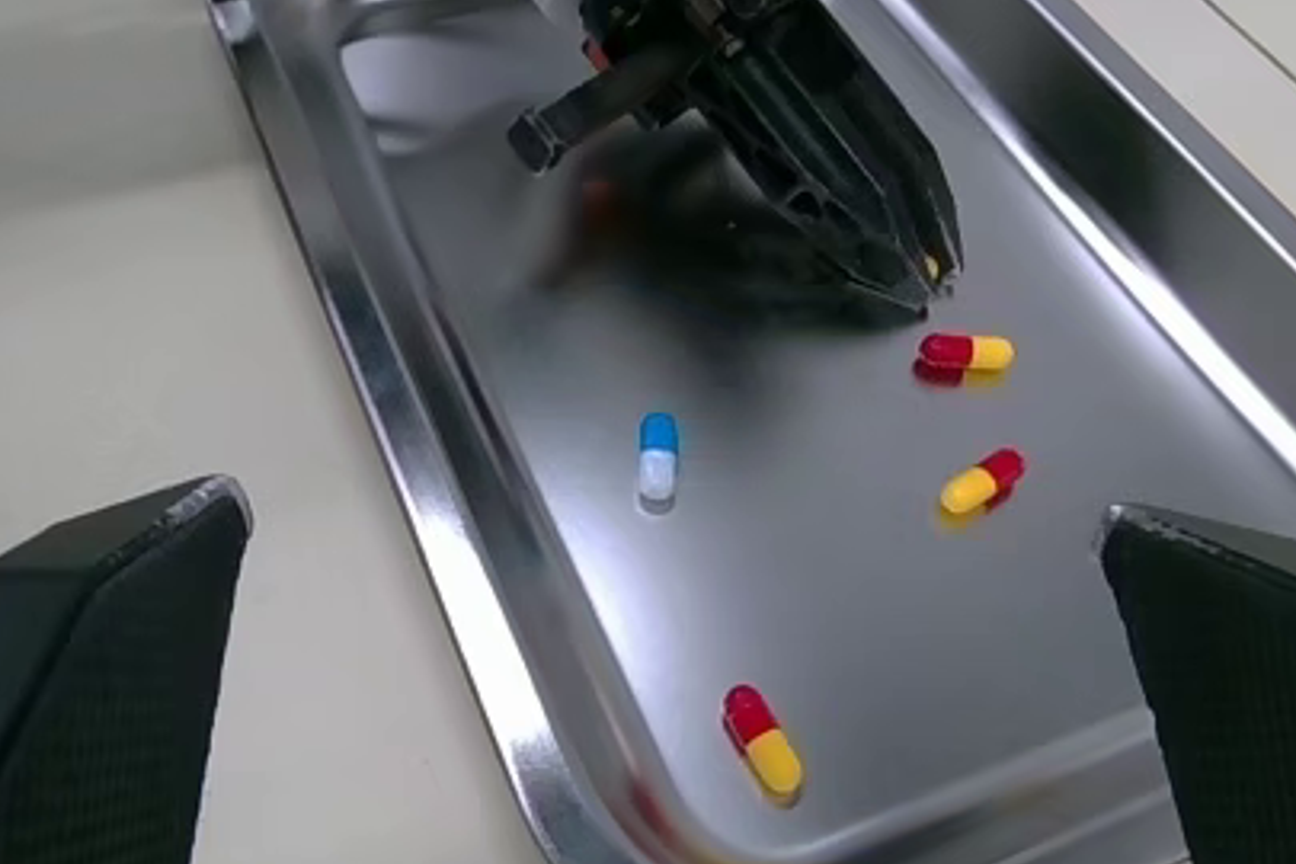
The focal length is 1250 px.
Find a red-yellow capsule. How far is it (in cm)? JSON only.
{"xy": [763, 744], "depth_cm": 23.0}
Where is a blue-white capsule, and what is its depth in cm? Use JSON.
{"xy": [657, 436], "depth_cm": 26.9}
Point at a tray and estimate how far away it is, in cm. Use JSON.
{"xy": [1211, 372], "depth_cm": 28.4}
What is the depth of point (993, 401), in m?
0.282
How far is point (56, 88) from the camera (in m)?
0.337
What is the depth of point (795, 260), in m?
0.305
